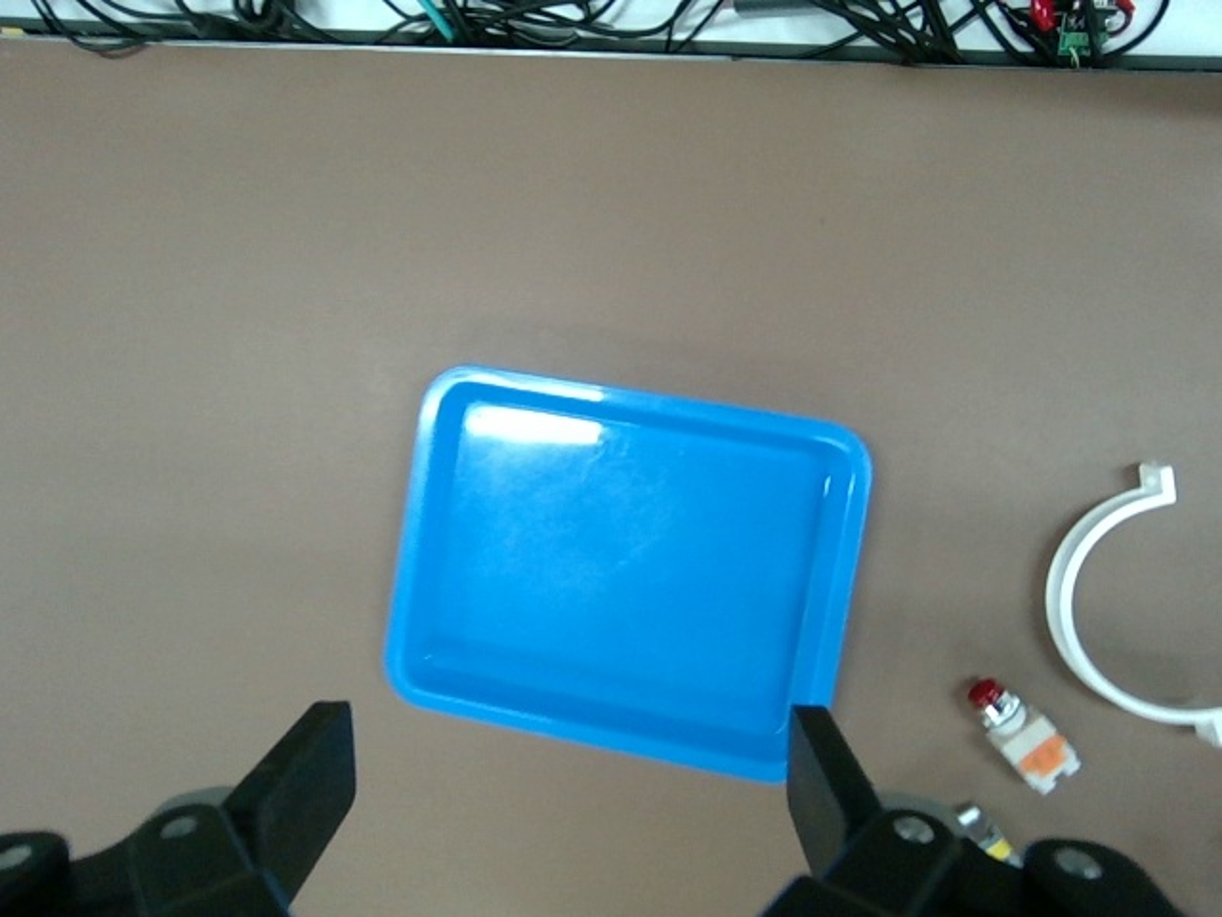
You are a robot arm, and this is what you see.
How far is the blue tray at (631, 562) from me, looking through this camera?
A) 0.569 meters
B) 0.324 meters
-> A)
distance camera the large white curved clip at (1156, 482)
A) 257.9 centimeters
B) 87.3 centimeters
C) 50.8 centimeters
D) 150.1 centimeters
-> C)
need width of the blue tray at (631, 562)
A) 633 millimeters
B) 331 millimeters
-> B)
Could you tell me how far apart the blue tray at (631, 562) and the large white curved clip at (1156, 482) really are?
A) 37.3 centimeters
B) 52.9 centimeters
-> A)
